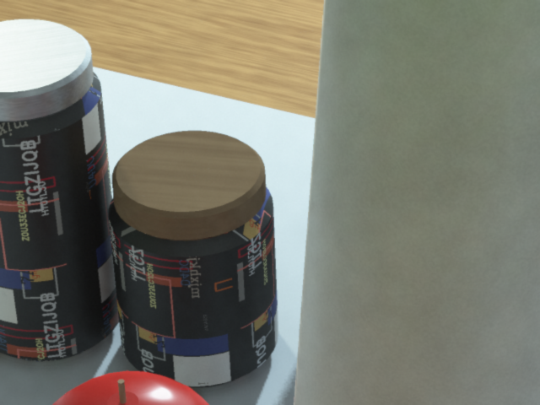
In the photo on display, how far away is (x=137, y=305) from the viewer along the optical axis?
0.85 meters

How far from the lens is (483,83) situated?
44.9 centimetres

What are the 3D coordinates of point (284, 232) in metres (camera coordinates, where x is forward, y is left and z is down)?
(0.969, -0.007, 0.015)

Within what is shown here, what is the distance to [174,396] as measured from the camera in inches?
29.85

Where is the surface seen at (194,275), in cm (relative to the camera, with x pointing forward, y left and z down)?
(83.0, 3.2, 3.1)

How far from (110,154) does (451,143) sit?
0.58m

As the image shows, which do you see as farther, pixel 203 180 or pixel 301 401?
pixel 203 180

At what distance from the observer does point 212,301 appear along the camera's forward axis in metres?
0.84

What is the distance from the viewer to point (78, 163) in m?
0.84

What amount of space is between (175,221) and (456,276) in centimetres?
34.8

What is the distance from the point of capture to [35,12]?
106.56 inches

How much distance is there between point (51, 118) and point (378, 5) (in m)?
0.39

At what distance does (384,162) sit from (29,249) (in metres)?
0.40

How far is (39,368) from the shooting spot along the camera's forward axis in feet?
2.92

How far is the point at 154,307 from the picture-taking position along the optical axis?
845 millimetres

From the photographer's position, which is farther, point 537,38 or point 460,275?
point 460,275

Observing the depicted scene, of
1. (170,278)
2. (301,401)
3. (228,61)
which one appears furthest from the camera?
(228,61)
